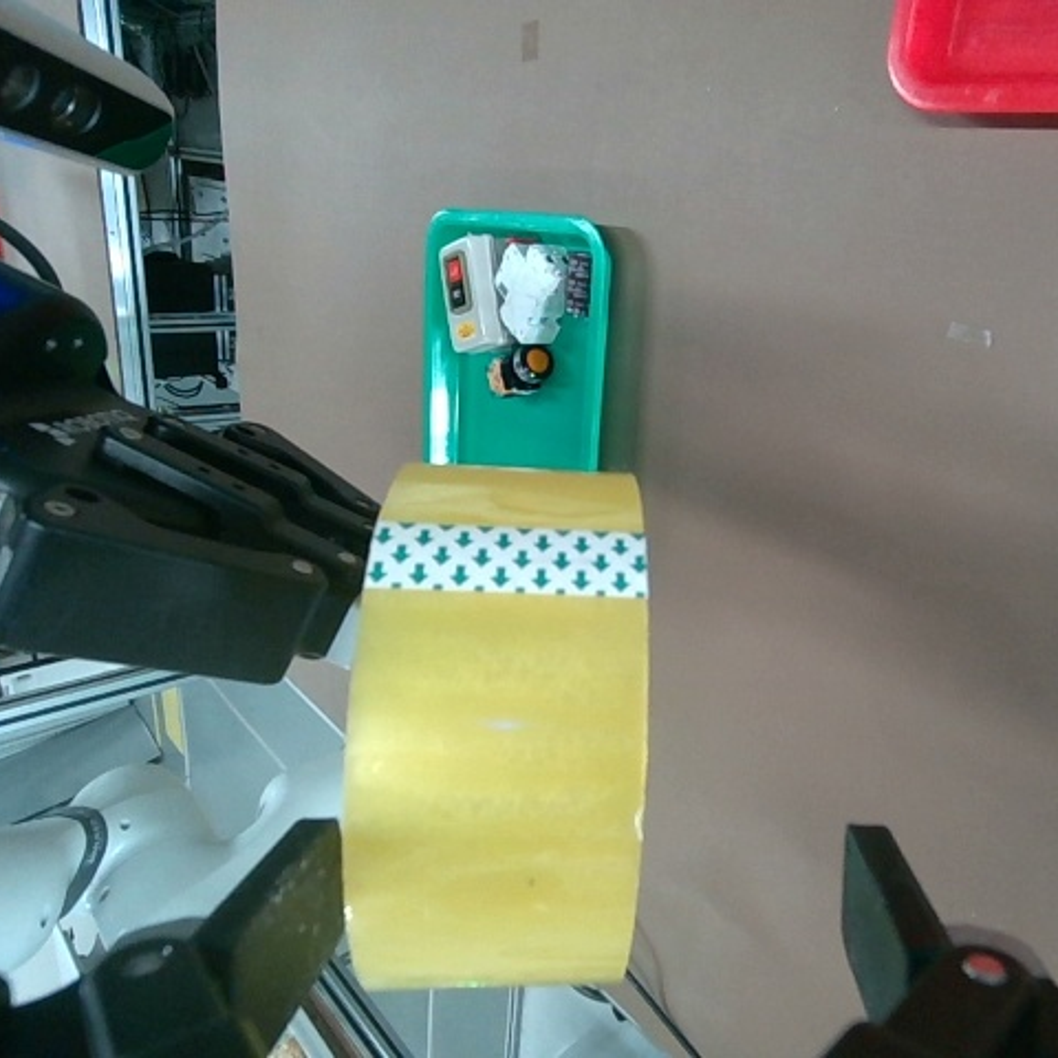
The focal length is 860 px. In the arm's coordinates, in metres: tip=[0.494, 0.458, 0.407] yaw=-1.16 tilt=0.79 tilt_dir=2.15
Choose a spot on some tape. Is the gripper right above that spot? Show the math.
Tape: at (501, 752)
Going straight down, the gripper lands at: (602, 842)
Offset right in the picture ~ -0.008 m
Offset up in the picture ~ 0.022 m
Picture right, in the arm's axes = (cos(yaw), sin(yaw)) = (cos(-1.16), sin(-1.16)) = (0.399, -0.917)
Picture up, in the arm's axes = (-sin(yaw), cos(yaw)) = (0.917, 0.399)
Move = offset right * picture right + offset up * picture up = -0.008 * (0.399, -0.917) + 0.022 * (0.917, 0.399) = (0.017, 0.016) m
New position = tip + move = (0.494, 0.458) + (0.017, 0.016) = (0.511, 0.474) m
Length of the move = sqrt(0.017**2 + 0.016**2) = 0.023 m
Lined up (within 0.02 m)? 0.023 >= 0.02, so no
